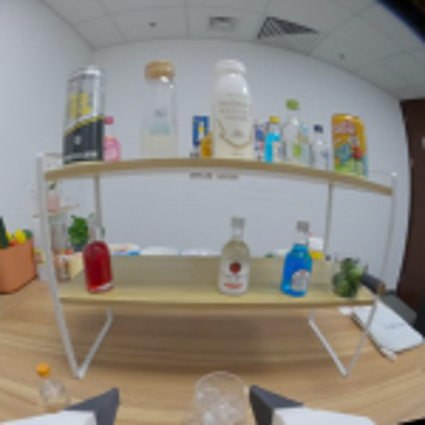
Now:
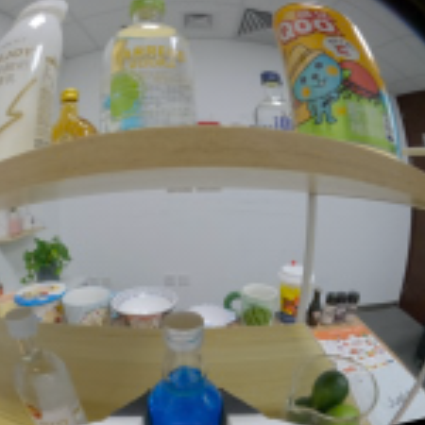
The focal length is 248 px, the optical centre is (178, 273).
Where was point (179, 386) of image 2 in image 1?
[300, 248]
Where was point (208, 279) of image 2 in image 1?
hidden
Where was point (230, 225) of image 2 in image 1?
[246, 210]
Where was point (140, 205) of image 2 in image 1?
[164, 189]
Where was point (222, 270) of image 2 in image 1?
hidden
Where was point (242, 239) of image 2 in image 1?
[255, 223]
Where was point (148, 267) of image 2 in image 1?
[170, 246]
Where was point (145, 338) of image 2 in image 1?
hidden
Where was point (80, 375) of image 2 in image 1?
hidden
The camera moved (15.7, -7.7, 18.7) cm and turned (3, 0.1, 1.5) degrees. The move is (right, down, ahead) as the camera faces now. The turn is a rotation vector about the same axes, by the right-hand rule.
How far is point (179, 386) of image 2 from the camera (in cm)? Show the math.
Same point in image 1: (300, 248)
Lens distortion: too large to triangulate
Depth by eye ~ 11.1 cm
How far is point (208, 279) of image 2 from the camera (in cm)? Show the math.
Same point in image 1: hidden, so can't triangulate
Depth by eye ~ 201.4 cm
